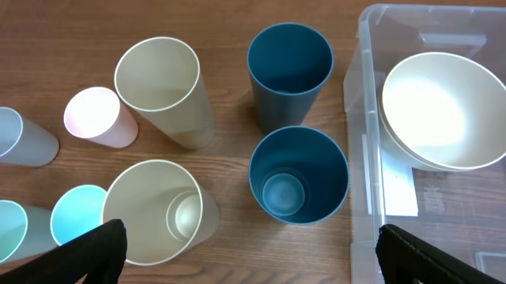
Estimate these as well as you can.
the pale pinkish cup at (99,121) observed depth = 36.7 centimetres.
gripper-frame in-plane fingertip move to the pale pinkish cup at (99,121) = Left: 22.3 centimetres, down: 6.2 centimetres.
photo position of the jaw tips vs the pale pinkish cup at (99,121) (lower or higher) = Lower.
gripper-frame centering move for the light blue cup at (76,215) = Left: 23.6 centimetres, down: 16.3 centimetres.
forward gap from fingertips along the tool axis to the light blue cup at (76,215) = 18.8 centimetres.
